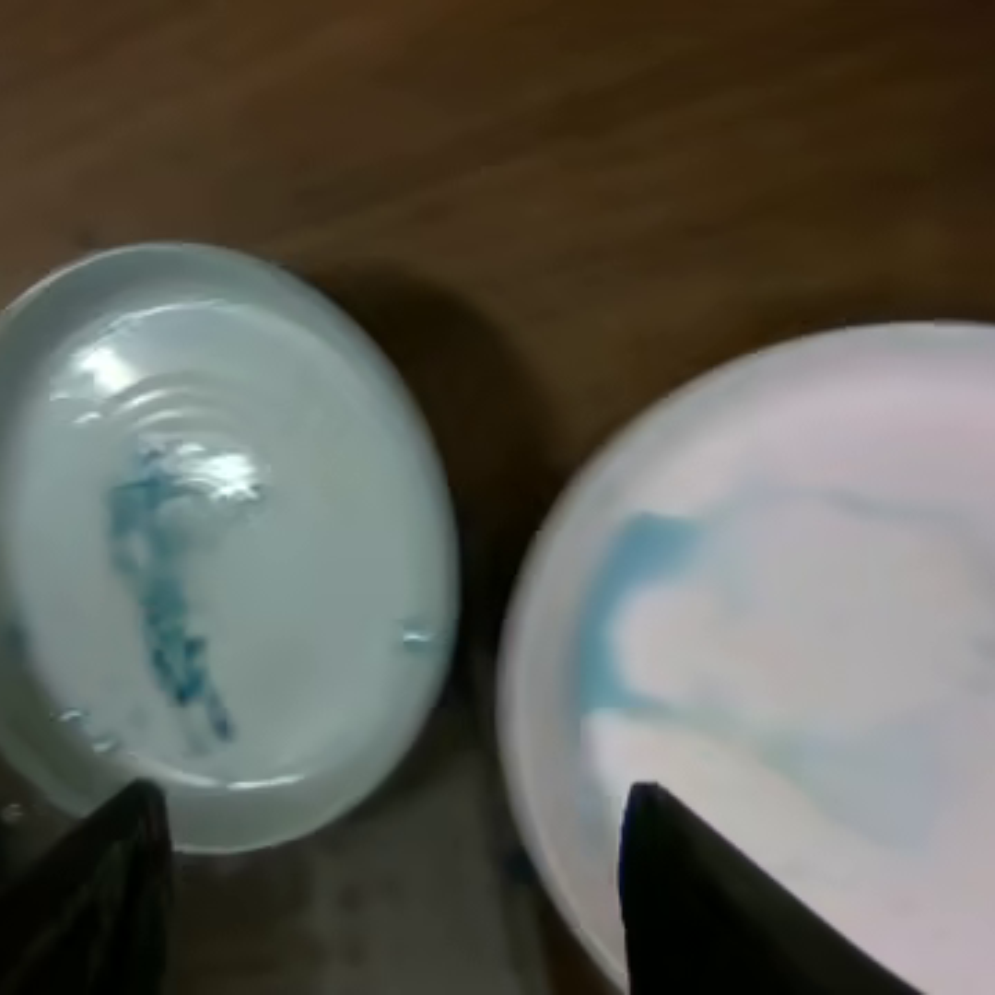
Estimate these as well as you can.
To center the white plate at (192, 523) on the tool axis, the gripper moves 6.7 centimetres left and 5.9 centimetres down.
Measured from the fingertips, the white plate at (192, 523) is 20.9 centimetres away.
